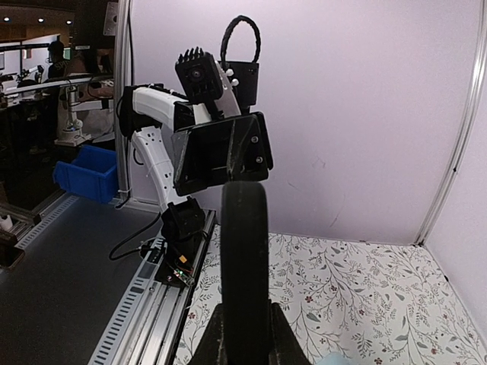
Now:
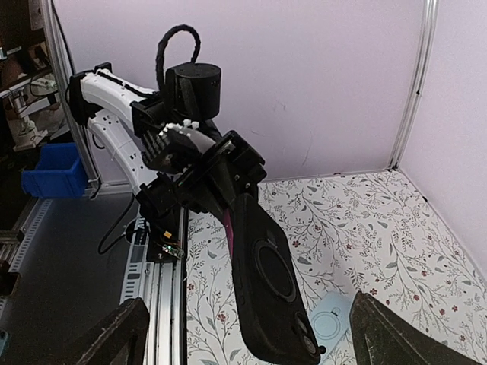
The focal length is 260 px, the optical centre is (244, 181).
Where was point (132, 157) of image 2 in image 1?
[166, 176]
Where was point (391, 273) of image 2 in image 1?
[400, 345]
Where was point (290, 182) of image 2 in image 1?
[315, 240]
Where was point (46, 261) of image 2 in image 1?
[55, 250]
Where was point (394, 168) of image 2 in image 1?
[420, 244]
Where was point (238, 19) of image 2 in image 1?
[296, 70]
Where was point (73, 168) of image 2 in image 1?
[107, 173]
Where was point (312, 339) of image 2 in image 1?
out of view
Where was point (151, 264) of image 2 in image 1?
[158, 283]
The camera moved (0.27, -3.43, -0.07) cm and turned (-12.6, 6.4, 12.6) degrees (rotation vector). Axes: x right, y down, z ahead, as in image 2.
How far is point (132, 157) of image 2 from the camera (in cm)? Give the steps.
Match in image 1: (166, 176)
Lens distortion: too large to triangulate
Depth by eye: about 49.5 cm
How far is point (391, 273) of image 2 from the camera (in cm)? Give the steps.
Match in image 1: (400, 345)
Lens distortion: too large to triangulate
Depth by eye: about 49.0 cm
